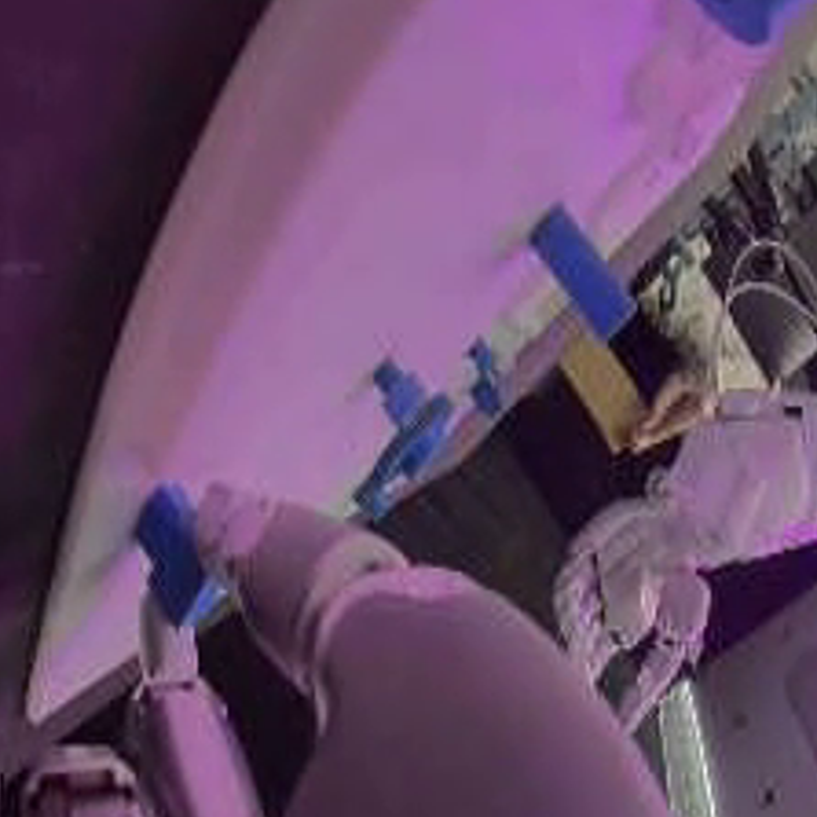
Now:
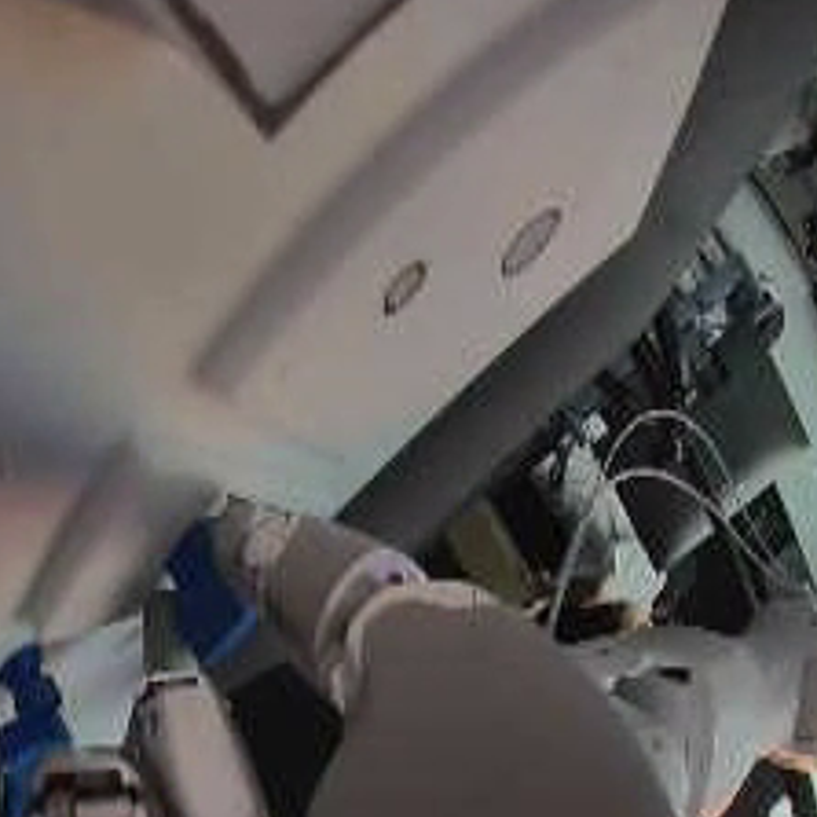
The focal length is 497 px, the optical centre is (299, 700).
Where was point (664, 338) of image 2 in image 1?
[757, 165]
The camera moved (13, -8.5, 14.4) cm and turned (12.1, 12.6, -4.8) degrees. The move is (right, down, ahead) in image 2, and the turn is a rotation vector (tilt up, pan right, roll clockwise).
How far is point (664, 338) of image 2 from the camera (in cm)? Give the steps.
Same point in image 1: (757, 165)
Lens distortion: too large to triangulate
Depth by eye ≈ 45.0 cm
